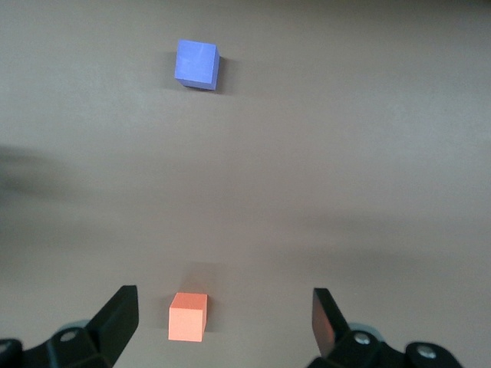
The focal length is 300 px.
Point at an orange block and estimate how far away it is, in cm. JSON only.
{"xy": [187, 316], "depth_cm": 52.7}
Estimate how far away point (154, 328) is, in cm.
59.0
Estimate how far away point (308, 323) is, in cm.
58.8
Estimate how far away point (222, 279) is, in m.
0.574
